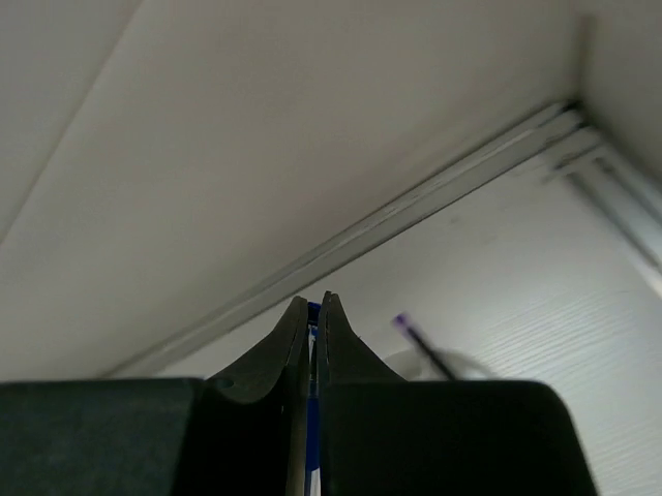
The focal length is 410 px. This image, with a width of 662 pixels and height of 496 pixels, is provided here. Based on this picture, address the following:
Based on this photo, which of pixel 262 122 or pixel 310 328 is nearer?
pixel 310 328

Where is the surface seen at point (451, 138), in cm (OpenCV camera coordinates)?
(13.2, -12.5, 45.4)

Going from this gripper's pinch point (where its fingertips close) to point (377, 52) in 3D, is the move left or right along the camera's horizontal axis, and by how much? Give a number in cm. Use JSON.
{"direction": "right", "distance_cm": 4.1}

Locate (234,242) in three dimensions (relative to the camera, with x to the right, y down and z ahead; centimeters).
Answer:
(-11.4, -1.0, 47.3)

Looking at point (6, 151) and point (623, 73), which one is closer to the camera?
point (6, 151)

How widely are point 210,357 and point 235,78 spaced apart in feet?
1.221

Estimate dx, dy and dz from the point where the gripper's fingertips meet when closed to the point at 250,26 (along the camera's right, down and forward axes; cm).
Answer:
(-5.1, -17.3, 12.9)

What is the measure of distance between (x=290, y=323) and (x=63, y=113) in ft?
0.895

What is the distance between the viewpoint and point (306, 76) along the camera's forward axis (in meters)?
0.325

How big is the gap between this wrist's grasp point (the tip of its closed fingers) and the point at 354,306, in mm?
329

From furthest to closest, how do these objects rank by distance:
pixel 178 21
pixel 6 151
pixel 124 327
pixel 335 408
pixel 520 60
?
1. pixel 124 327
2. pixel 520 60
3. pixel 6 151
4. pixel 178 21
5. pixel 335 408

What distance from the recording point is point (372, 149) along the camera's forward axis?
423 millimetres

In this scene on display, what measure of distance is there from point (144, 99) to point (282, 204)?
183mm

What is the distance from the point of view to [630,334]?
0.344 m

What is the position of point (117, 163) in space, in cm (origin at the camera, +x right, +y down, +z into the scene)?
(-17.7, -7.2, 33.3)

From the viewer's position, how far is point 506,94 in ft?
1.380

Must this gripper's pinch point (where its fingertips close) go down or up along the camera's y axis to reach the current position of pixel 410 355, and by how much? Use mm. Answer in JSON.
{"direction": "down", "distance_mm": 90}

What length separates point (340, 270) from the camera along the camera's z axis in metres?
0.502

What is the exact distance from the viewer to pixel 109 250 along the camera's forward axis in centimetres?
41.3

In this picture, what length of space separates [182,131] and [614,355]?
407 millimetres

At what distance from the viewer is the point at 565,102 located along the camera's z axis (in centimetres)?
46.3

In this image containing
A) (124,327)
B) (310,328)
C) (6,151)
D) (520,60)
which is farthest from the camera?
(124,327)

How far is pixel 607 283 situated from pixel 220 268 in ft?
1.357

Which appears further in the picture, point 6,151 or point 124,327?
point 124,327

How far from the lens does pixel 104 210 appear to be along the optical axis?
0.368m

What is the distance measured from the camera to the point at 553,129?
45.9 cm

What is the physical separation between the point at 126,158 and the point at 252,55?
134 mm
